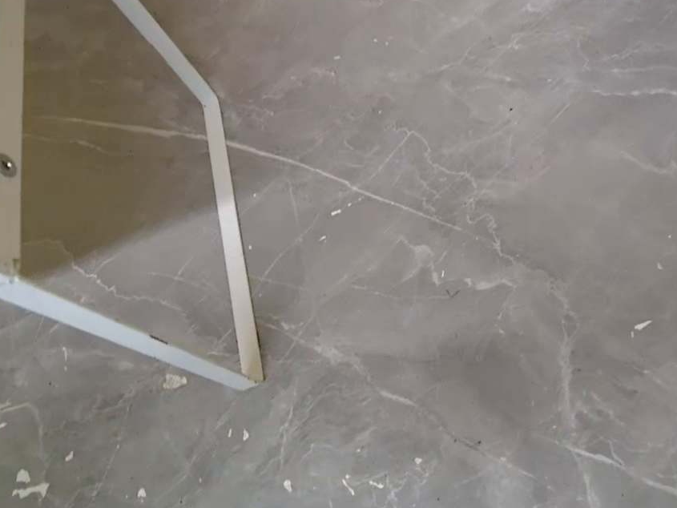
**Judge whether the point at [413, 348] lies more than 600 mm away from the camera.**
No

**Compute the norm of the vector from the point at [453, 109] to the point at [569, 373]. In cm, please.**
Roughly 17.3 cm

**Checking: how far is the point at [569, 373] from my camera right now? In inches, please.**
Roughly 10.1 in

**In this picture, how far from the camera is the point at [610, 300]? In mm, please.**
Roughly 264 mm

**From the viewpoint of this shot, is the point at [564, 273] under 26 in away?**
Yes

